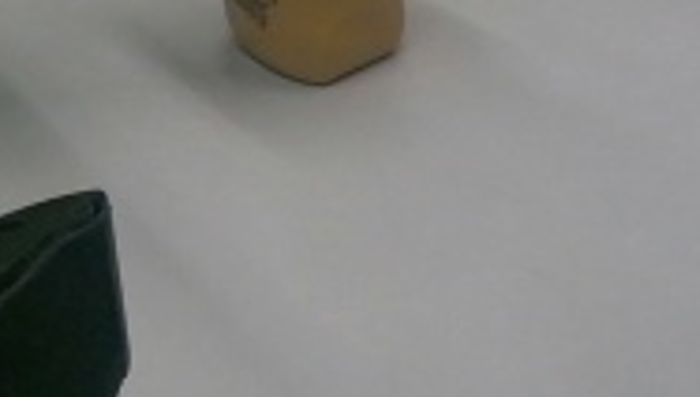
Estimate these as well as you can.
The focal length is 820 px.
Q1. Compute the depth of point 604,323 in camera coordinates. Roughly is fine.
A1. 24cm

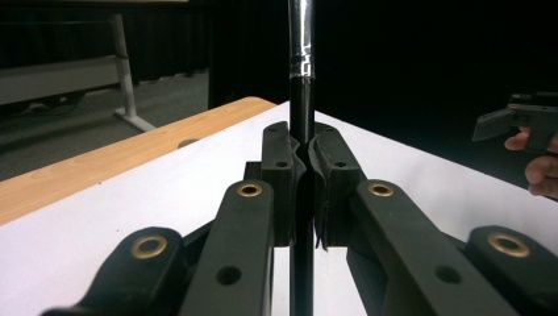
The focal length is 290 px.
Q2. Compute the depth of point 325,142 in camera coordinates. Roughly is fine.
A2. 9cm

